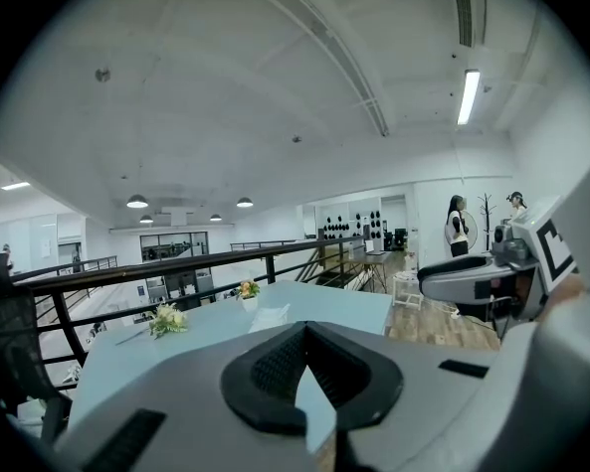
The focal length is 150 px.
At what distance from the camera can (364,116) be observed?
2527 millimetres

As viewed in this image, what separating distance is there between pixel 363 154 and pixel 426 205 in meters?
1.895

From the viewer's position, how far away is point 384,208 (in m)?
4.783

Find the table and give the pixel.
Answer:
(132, 351)

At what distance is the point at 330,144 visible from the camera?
355.9 centimetres

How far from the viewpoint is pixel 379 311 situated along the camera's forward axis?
537 millimetres

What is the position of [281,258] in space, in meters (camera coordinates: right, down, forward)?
(-0.358, 0.584, 3.796)

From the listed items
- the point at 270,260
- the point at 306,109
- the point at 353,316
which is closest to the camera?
the point at 353,316

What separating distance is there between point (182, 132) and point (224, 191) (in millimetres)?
2788

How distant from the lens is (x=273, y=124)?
277.8 cm

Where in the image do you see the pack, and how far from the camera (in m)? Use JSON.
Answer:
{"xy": [269, 317], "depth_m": 0.500}

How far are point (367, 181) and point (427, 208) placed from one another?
153.4cm

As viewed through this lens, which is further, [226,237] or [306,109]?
[226,237]

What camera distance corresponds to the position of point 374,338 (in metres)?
0.065

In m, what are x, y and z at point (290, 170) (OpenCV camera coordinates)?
(-0.159, -1.972, 4.330)

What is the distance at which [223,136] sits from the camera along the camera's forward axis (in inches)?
113.52

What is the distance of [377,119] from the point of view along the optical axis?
2.362m

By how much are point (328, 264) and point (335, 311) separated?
3755 millimetres

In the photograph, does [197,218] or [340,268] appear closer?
[340,268]
